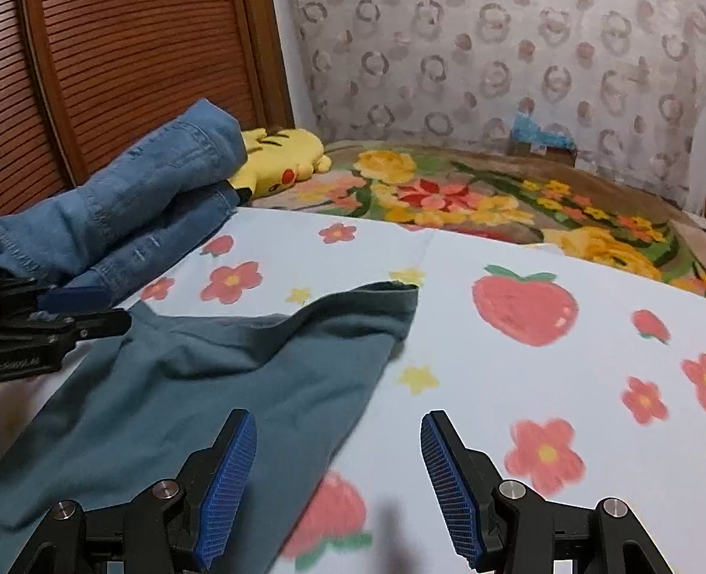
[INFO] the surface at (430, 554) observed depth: 124 mm.
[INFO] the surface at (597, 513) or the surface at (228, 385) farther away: The surface at (228, 385).
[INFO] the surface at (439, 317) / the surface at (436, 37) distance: 1770 mm.
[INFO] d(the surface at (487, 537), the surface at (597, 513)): 29 mm.
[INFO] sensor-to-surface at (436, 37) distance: 1476 mm.
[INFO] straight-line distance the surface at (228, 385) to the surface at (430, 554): 137 mm.
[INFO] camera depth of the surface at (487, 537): 61 mm.
